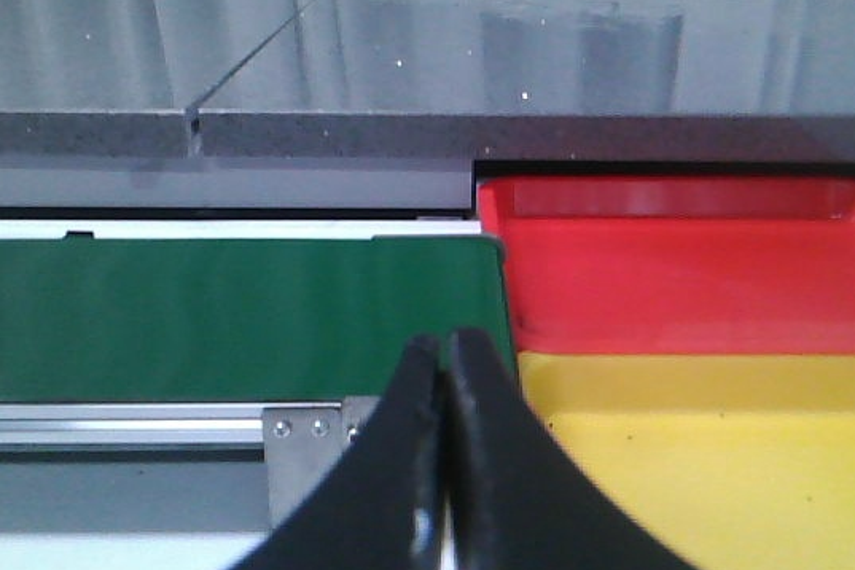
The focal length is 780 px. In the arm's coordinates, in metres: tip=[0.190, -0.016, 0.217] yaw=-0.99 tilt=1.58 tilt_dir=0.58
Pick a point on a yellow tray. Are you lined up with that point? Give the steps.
Yellow tray: pixel (769, 467)
Where the gripper would land if it went straight down: below the picture
Error right in the picture ≈ 0.147 m
Error up in the picture ≈ 0.220 m
Picture right, in the arm's axes = (cos(yaw), sin(yaw)) = (cos(-0.99), sin(-0.99)) = (0.549, -0.836)
Picture up, in the arm's axes = (-sin(yaw), cos(yaw)) = (0.836, 0.549)
Move = error right · picture right + error up · picture up = 0.147 · (0.549, -0.836) + 0.220 · (0.836, 0.549) = (0.265, -0.002) m
New position = tip + move = (0.190, -0.016) + (0.265, -0.002) = (0.455, -0.018) m
Distance to move = √(0.265² + (-0.002)²) = 0.265 m
Lined up (within 0.02 m)? 0.265 ≥ 0.02, so no
